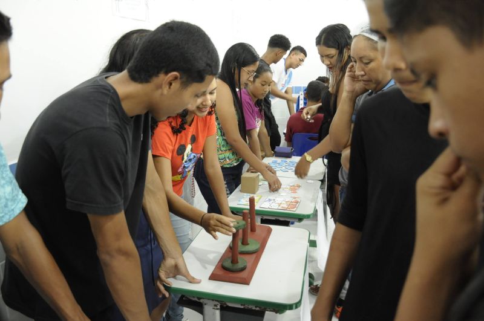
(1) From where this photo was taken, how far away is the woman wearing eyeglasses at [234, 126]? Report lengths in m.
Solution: Approximately 2.56 m
